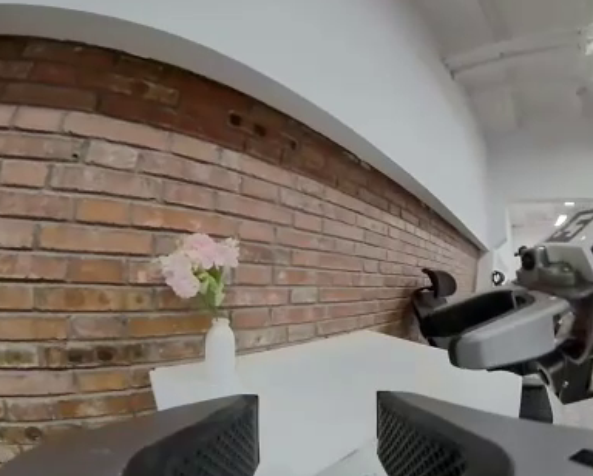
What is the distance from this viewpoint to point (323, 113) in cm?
63.6

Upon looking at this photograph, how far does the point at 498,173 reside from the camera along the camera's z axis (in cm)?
253.5

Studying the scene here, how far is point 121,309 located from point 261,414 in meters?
0.358

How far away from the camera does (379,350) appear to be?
2.157ft

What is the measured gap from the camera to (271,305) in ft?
2.115

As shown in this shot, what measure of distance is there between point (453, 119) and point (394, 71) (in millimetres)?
967

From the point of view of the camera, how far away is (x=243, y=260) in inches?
23.90

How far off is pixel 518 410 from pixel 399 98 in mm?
1181

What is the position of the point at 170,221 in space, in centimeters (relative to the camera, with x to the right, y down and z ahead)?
(-28.4, -4.2, 50.3)

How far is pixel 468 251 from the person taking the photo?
2.123m

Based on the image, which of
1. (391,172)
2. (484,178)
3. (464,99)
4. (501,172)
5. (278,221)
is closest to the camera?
(278,221)

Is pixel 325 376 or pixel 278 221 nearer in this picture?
pixel 325 376

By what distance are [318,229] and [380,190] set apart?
0.443 m

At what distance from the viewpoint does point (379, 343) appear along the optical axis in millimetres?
724

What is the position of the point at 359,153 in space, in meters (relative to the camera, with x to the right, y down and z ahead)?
(0.228, -0.320, 0.841)

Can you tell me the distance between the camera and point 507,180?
243.5 centimetres

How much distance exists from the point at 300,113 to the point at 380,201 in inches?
22.33

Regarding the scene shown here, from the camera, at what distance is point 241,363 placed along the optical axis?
0.514m

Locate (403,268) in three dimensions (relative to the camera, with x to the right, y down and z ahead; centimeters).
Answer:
(57.3, 15.2, 115.2)

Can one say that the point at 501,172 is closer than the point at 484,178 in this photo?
No

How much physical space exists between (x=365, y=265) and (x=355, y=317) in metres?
0.223

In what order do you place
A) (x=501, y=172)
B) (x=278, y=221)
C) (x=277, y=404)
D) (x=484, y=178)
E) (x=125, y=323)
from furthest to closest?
(x=501, y=172), (x=484, y=178), (x=278, y=221), (x=125, y=323), (x=277, y=404)

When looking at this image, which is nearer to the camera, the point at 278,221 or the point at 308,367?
the point at 308,367
